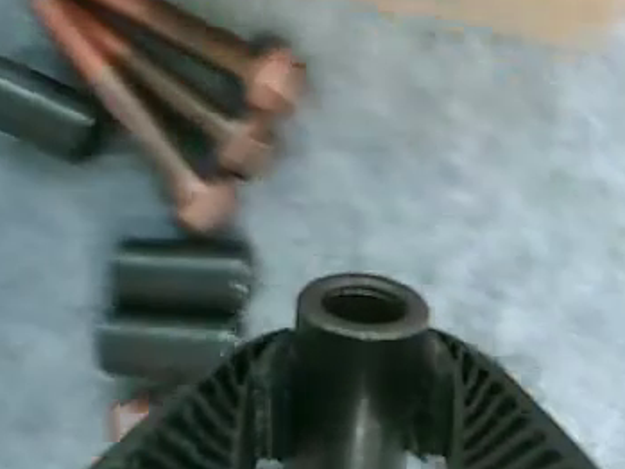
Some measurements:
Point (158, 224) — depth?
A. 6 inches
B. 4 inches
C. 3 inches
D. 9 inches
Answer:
D. 9 inches
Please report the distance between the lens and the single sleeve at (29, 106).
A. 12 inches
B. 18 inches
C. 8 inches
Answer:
C. 8 inches
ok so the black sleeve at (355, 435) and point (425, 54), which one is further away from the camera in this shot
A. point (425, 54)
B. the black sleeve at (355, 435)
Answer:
A. point (425, 54)
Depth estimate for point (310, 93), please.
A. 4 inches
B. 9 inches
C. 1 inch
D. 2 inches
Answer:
B. 9 inches
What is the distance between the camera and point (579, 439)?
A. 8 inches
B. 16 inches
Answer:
A. 8 inches
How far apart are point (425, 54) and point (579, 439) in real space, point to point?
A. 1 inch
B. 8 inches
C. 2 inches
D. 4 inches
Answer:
D. 4 inches
